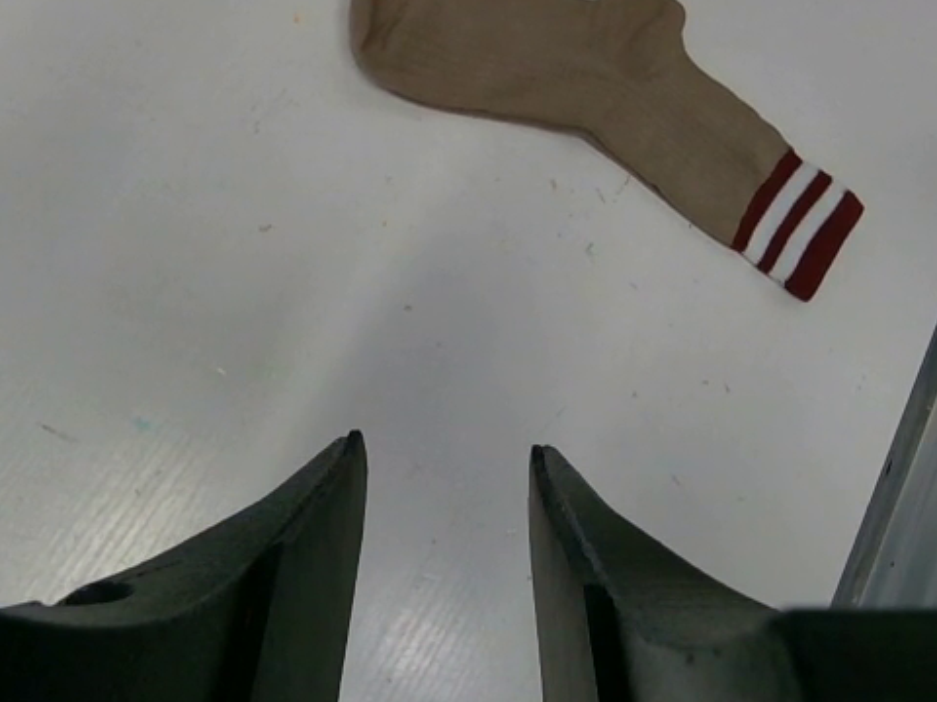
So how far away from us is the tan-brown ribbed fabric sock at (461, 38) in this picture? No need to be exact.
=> 39 cm
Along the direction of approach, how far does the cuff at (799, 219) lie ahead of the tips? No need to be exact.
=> 26 cm
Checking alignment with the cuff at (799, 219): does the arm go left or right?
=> Right
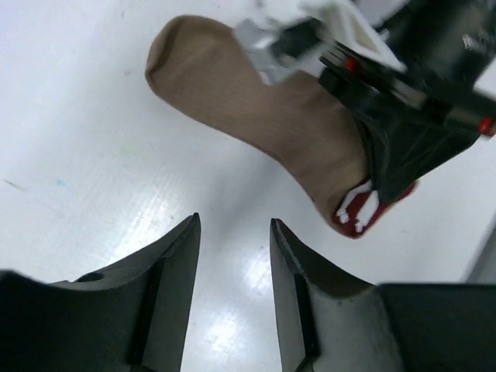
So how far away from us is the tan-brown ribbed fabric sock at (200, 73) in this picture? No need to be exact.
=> 25 cm
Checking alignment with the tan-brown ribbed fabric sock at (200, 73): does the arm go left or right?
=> Left
